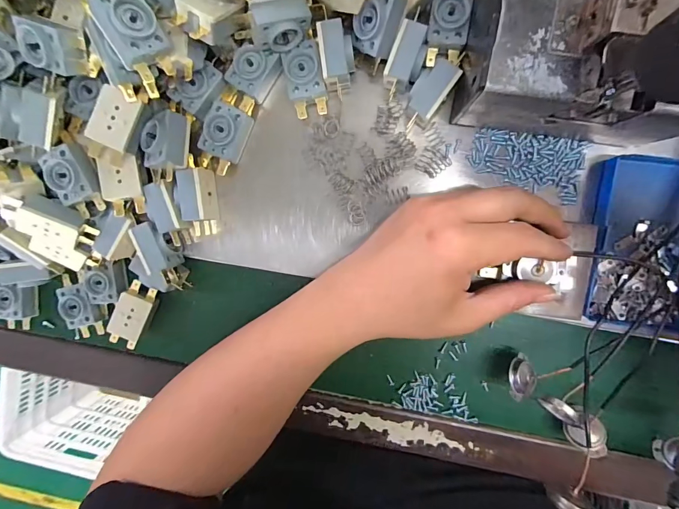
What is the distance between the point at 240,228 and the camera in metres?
0.29

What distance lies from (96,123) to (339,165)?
0.531 ft

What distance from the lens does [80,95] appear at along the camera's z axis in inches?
9.68

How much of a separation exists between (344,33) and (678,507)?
0.38 meters

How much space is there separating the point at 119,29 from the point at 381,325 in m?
0.22

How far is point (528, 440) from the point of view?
0.30m

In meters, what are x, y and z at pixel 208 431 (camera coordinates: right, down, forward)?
(-0.091, 0.124, 0.257)

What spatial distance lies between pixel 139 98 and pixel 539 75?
239mm

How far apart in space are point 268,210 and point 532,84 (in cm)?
18.8

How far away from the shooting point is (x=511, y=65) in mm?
183

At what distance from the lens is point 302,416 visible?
0.32m

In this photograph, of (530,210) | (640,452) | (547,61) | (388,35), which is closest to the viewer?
(547,61)

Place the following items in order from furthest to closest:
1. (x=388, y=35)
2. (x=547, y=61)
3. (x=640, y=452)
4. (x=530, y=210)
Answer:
(x=640, y=452), (x=388, y=35), (x=530, y=210), (x=547, y=61)

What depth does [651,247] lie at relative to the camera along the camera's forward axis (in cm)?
25.2

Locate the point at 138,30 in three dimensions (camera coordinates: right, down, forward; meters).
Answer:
(-0.113, -0.126, 0.207)

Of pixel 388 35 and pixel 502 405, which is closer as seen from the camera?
pixel 388 35

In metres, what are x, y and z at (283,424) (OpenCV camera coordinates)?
(-0.045, 0.135, 0.292)

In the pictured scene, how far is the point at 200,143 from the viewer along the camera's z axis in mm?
262

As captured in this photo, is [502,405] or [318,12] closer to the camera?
[318,12]

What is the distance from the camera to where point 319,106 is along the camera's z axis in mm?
262

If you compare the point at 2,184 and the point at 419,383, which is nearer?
the point at 2,184

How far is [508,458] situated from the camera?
30.4 cm

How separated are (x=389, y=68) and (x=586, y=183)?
162 mm
